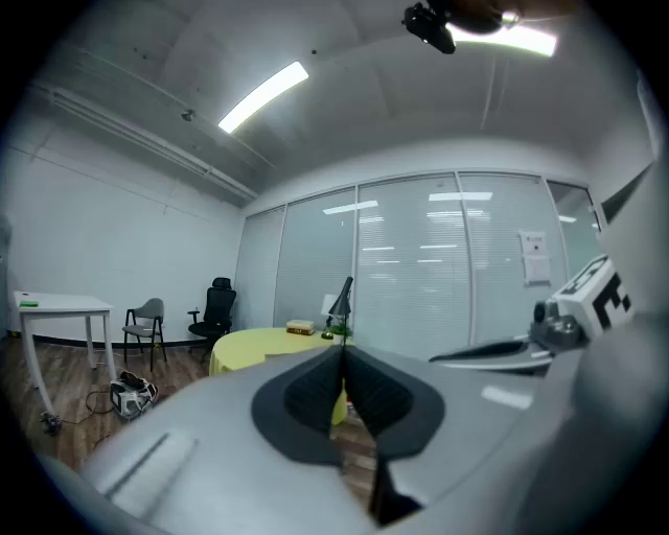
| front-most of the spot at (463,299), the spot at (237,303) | the spot at (463,299) |
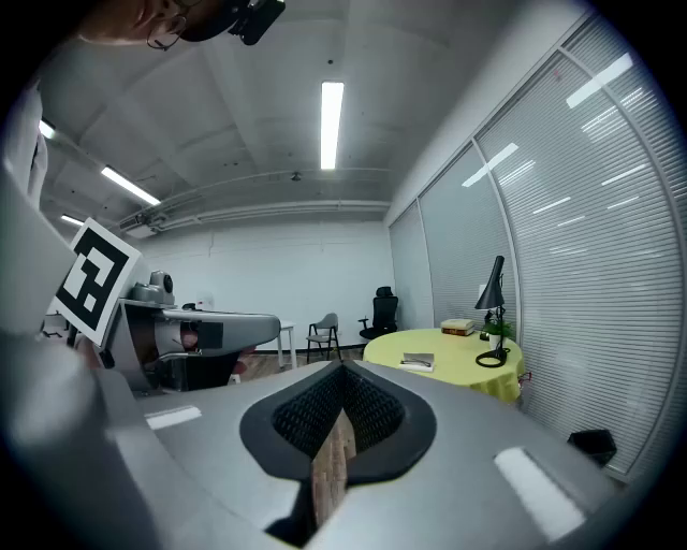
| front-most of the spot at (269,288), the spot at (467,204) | the spot at (467,204) |
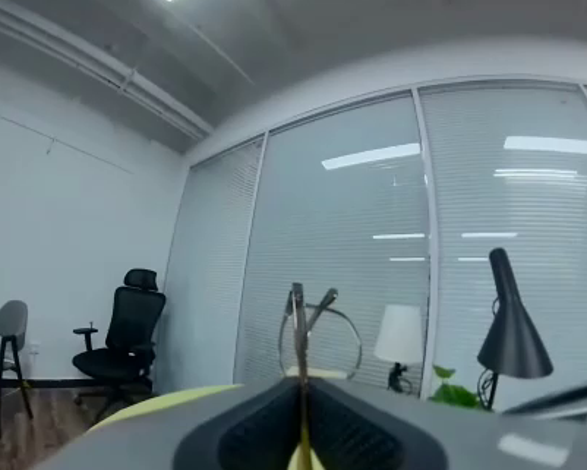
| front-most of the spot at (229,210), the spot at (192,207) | the spot at (229,210) |
